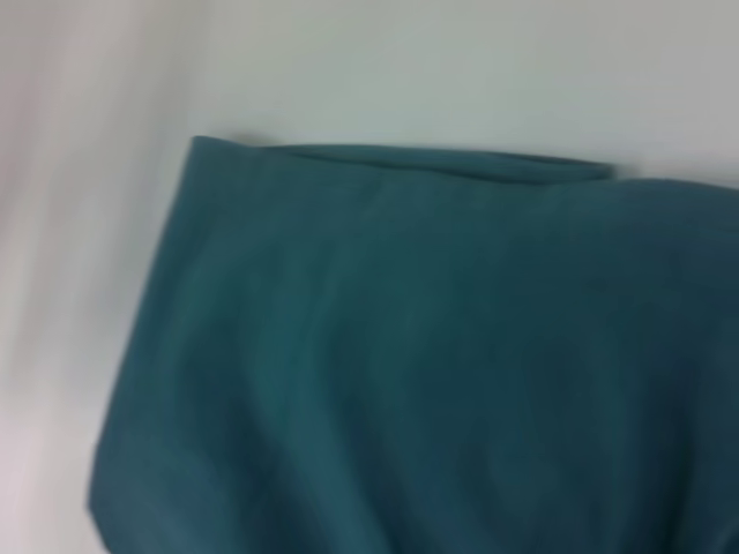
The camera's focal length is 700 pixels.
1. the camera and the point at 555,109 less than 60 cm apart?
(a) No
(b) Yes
(b)
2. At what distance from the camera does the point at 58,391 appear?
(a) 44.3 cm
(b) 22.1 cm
(a)
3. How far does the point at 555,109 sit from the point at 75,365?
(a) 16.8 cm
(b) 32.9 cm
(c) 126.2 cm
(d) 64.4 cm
(b)
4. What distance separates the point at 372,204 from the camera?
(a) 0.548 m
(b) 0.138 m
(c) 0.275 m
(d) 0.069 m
(c)
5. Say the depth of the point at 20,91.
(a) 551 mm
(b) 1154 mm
(a)
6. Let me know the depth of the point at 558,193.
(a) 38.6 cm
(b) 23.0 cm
(b)
